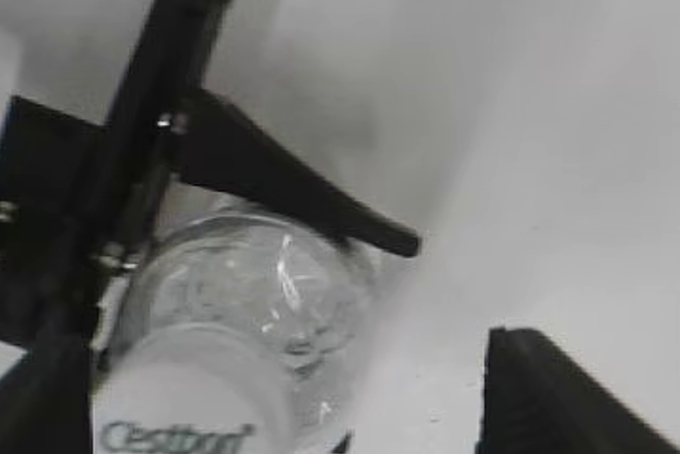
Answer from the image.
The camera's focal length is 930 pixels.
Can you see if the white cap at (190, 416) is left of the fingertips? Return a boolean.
true
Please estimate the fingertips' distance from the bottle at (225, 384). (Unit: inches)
0.9 inches
